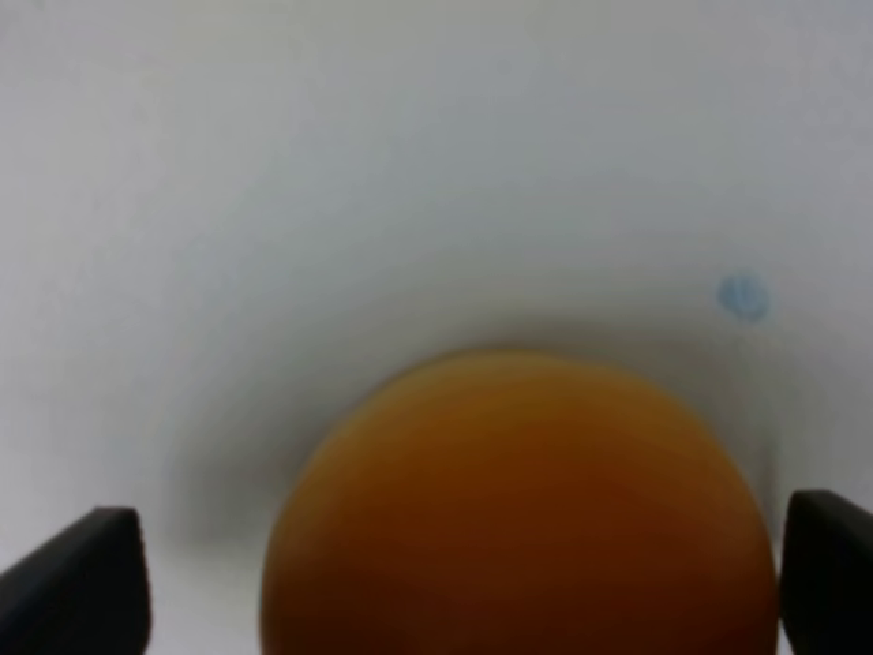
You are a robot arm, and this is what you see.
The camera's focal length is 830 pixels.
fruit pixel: (x=520, y=505)
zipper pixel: Can't see any zipper
